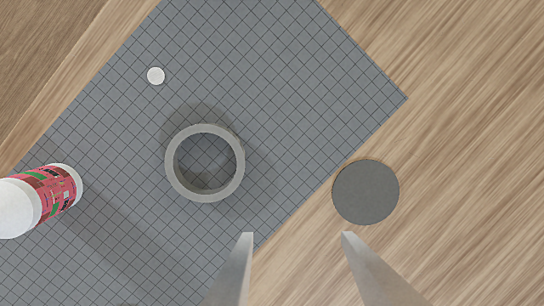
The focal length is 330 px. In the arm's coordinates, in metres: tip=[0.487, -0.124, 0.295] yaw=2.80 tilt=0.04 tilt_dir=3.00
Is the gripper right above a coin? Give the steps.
Coin: pixel (155, 76)
Where the gripper would land: (272, 147)
Error right in the picture ~ -0.139 m
Error up in the picture ~ 0.090 m
Picture right, in the arm's axes = (cos(yaw), sin(yaw)) = (cos(2.80), sin(2.80)) = (-0.942, 0.335)
Picture up, in the arm's axes = (-sin(yaw), cos(yaw)) = (-0.335, -0.942)
Move = error right * picture right + error up * picture up = -0.139 * (-0.942, 0.335) + 0.090 * (-0.335, -0.942) = (0.101, -0.131) m
Target = tip + move = (0.487, -0.124) + (0.101, -0.131) = (0.588, -0.255) m
Length of the move = sqrt(0.101**2 + (-0.131)**2) = 0.165 m
Lined up (within 0.02 m)? 0.165 >= 0.02, so no
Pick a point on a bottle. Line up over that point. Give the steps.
Bottle: pixel (36, 197)
Where the gripper would land: (272, 147)
Error right in the picture ~ -0.242 m
Error up in the picture ~ -0.035 m
Picture right, in the arm's axes = (cos(yaw), sin(yaw)) = (cos(2.80), sin(2.80)) = (-0.942, 0.335)
Picture up, in the arm's axes = (-sin(yaw), cos(yaw)) = (-0.335, -0.942)
Move = error right * picture right + error up * picture up = -0.242 * (-0.942, 0.335) + (-0.035) * (-0.335, -0.942) = (0.240, -0.048) m
Target = tip + move = (0.487, -0.124) + (0.240, -0.048) = (0.727, -0.172) m
Length of the move = sqrt(0.240**2 + (-0.048)**2) = 0.245 m
Lined up before the move (within 0.02 m)? 0.245 >= 0.02, so no
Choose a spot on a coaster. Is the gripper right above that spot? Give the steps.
Coaster: pixel (365, 192)
Where the gripper would land: (272, 147)
Error right in the picture ~ 0.120 m
Error up in the picture ~ -0.061 m
Picture right, in the arm's axes = (cos(yaw), sin(yaw)) = (cos(2.80), sin(2.80)) = (-0.942, 0.335)
Picture up, in the arm's axes = (-sin(yaw), cos(yaw)) = (-0.335, -0.942)
Move = error right * picture right + error up * picture up = 0.120 * (-0.942, 0.335) + (-0.061) * (-0.335, -0.942) = (-0.093, 0.098) m
Target = tip + move = (0.487, -0.124) + (-0.093, 0.098) = (0.394, -0.026) m
Length of the move = sqrt((-0.093)**2 + 0.098**2) = 0.135 m
Lined up (within 0.02 m)? 0.135 >= 0.02, so no
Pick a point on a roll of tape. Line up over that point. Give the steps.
Roll of tape: pixel (184, 183)
Where the gripper would land: (272, 147)
Error right in the picture ~ -0.111 m
Error up in the picture ~ -0.040 m
Picture right, in the arm's axes = (cos(yaw), sin(yaw)) = (cos(2.80), sin(2.80)) = (-0.942, 0.335)
Picture up, in the arm's axes = (-sin(yaw), cos(yaw)) = (-0.335, -0.942)
Move = error right * picture right + error up * picture up = -0.111 * (-0.942, 0.335) + (-0.040) * (-0.335, -0.942) = (0.118, 0.000) m
Target = tip + move = (0.487, -0.124) + (0.118, 0.000) = (0.605, -0.124) m
Length of the move = sqrt(0.118**2 + 0.000**2) = 0.118 m
Lined up before the move (within 0.02 m)? 0.118 >= 0.02, so no
